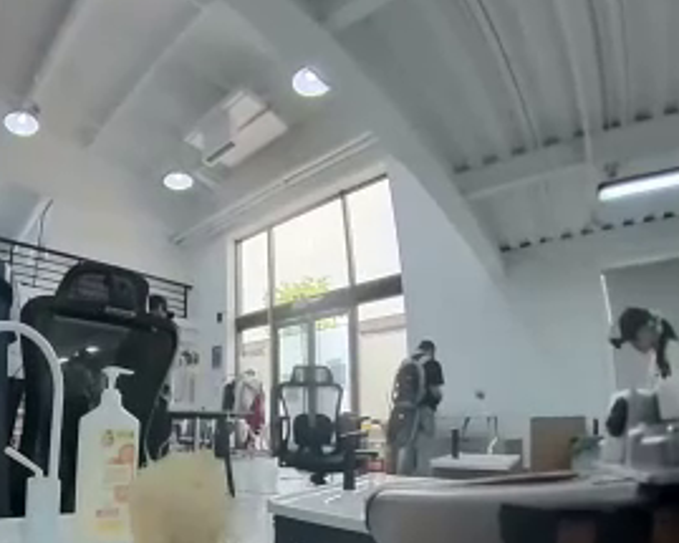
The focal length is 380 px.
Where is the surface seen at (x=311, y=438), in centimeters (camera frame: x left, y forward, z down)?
(15.3, 270.0, 122.5)

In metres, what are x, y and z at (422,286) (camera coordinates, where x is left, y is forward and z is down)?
(-1.048, 5.105, 0.173)

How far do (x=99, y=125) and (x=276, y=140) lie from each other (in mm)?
2858

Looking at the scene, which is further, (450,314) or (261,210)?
(261,210)

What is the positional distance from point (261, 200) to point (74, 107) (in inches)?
133.99

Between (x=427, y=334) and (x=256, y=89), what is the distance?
402.9cm

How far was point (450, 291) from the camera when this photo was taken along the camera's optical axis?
4902 mm

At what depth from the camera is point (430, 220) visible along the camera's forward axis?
17.317ft

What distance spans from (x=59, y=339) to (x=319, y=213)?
5968mm

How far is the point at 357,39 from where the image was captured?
2.064 metres

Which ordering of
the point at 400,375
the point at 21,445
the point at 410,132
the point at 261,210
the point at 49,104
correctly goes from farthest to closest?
the point at 261,210
the point at 49,104
the point at 400,375
the point at 410,132
the point at 21,445

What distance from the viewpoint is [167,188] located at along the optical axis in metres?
6.809

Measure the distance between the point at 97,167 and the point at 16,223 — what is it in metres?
1.700

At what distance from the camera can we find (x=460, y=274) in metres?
4.916

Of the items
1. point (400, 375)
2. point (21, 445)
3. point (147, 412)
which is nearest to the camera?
point (21, 445)

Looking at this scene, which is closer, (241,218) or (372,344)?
(372,344)

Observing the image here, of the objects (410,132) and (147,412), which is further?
(410,132)

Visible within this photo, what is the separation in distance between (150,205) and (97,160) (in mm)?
1276

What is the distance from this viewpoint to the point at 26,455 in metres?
0.685

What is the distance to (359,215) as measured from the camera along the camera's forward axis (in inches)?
246.54

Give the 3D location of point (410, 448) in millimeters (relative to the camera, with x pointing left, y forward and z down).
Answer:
(-684, 3193, 1470)

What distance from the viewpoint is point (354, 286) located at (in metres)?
5.913

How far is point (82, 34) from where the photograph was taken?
398.2 cm
